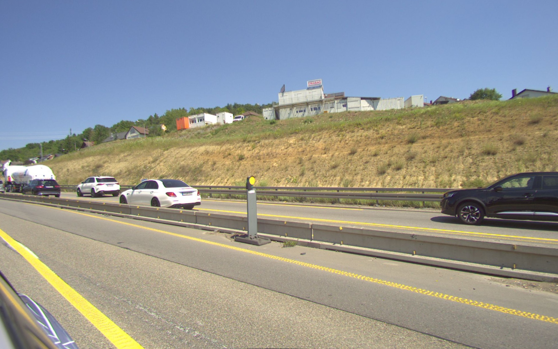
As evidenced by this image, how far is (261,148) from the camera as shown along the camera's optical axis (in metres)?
30.0

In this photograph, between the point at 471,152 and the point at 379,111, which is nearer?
the point at 471,152

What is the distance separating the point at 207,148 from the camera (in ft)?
121

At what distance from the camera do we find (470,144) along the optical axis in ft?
58.6

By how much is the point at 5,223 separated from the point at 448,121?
2519 centimetres

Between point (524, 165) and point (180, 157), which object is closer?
point (524, 165)

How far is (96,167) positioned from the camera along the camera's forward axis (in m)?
50.9

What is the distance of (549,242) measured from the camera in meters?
6.25

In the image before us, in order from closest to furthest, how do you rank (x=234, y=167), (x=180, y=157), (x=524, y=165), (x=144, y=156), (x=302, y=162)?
(x=524, y=165) → (x=302, y=162) → (x=234, y=167) → (x=180, y=157) → (x=144, y=156)

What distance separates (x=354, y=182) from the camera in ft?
62.8

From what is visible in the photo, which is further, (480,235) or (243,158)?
(243,158)

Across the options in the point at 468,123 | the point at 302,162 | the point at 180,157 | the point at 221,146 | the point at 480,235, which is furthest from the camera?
the point at 180,157

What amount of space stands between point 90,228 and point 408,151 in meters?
18.4

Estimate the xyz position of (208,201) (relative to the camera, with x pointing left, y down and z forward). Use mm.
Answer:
(2895, 1208, 12698)

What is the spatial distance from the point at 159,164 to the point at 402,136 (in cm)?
3132

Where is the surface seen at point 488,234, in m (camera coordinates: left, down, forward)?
(-5.35, 1.48, 7.25)

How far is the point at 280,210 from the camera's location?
13302 millimetres

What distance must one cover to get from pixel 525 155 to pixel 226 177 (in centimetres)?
2147

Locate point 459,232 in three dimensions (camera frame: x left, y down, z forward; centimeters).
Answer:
(-473, 148, 744)

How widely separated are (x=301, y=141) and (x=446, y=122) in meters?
12.1

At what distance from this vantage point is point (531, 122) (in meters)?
17.5

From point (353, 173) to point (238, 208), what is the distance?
9.09 m

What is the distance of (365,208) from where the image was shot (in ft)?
42.9
